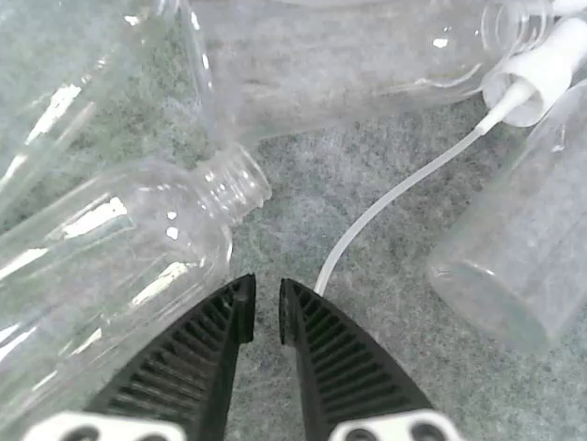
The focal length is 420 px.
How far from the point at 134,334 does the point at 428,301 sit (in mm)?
98

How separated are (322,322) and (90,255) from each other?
74mm

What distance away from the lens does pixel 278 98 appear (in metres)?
0.144

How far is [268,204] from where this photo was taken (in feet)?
0.462

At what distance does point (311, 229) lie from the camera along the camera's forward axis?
5.62 inches

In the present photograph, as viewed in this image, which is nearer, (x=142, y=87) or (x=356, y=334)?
(x=356, y=334)

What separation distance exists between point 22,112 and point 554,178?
7.17 inches

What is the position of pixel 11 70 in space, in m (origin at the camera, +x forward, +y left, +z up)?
(0.130, 0.085, 0.045)

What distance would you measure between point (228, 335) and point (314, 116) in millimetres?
80

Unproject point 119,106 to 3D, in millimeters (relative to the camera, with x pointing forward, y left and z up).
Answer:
(135, 55, 36)

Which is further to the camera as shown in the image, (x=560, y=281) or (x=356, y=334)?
(x=560, y=281)

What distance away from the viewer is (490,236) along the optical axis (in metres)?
0.154

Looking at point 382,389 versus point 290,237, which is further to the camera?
point 290,237

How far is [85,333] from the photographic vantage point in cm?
12.9

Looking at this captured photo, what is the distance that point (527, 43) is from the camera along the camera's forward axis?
0.160m

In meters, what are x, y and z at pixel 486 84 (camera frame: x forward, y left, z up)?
(0.157, -0.072, 0.051)

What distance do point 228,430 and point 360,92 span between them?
0.120m

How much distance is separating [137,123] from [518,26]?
0.472 ft

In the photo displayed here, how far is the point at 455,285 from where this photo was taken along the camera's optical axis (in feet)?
0.493

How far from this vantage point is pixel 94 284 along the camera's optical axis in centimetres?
13.0

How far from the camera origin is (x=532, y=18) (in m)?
0.161
